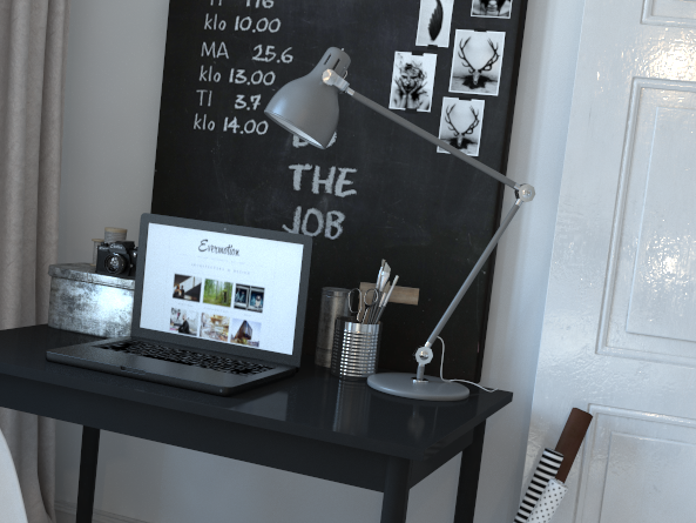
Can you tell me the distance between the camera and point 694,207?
2216 mm

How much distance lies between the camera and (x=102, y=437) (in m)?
2.99

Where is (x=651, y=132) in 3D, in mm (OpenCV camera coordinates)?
(656, -278, 2235)

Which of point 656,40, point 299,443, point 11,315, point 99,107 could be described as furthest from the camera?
point 99,107

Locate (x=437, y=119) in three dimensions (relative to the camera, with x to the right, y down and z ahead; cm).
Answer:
(21, -34, 251)

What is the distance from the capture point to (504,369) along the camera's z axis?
8.29 ft

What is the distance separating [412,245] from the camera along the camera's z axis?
254cm

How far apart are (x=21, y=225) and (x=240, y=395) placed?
950 mm

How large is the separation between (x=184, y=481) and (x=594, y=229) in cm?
135

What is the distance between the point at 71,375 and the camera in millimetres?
2081

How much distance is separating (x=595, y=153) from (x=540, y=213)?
0.86ft

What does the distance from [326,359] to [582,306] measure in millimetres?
609

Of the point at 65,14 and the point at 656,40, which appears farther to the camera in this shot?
the point at 65,14

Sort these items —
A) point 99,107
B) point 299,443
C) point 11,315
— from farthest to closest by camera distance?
1. point 99,107
2. point 11,315
3. point 299,443

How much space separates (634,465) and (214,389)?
37.4 inches

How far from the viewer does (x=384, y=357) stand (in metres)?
2.58

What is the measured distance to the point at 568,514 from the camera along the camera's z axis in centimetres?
232

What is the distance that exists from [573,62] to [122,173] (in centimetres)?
127

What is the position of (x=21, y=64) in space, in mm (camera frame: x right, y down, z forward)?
(-818, -494, 2658)

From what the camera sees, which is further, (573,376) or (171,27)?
(171,27)

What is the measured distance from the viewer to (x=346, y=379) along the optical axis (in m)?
2.34

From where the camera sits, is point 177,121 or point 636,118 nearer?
point 636,118

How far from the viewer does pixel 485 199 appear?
2470 mm
